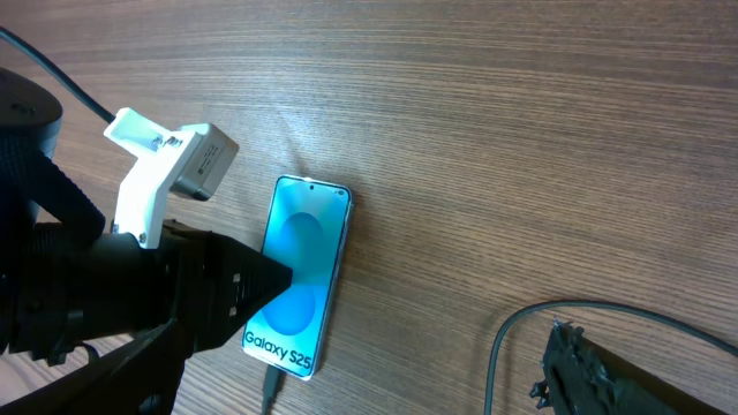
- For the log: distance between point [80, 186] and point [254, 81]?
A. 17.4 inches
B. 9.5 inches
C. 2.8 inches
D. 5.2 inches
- B
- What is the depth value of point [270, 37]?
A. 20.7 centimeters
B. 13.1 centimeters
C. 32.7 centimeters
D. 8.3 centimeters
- C
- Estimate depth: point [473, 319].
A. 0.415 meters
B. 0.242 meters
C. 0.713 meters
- B
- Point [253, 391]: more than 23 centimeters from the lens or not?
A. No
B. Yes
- B
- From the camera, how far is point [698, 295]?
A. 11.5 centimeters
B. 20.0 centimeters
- B
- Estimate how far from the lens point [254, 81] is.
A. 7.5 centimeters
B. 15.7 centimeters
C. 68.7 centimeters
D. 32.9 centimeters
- D
